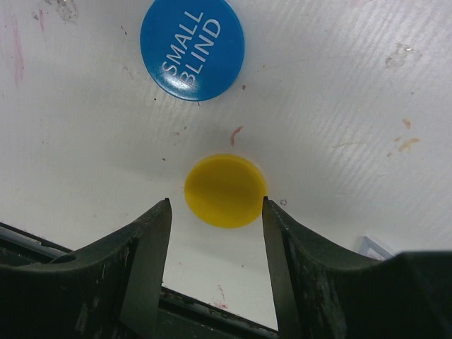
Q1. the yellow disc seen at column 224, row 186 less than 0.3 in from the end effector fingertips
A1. No.

